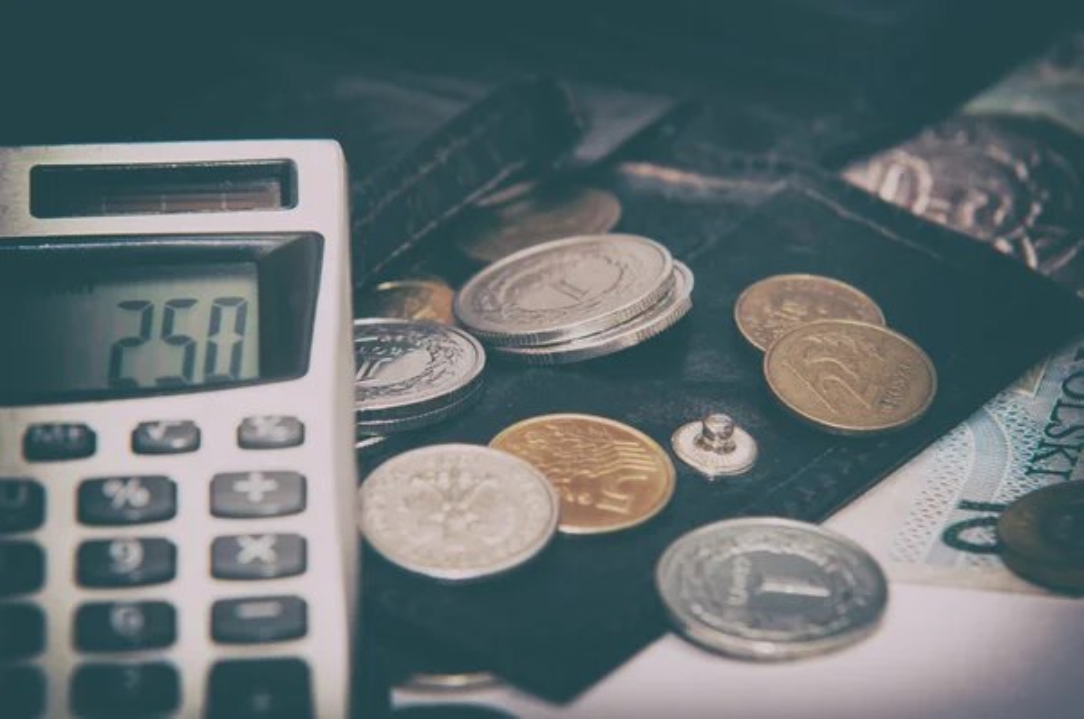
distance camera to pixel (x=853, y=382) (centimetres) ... 23.1
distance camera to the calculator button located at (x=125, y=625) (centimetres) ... 18.3
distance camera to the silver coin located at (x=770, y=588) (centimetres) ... 20.3
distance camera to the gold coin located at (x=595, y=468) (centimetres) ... 21.9
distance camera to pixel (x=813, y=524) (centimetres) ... 21.2
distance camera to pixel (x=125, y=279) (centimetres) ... 20.2
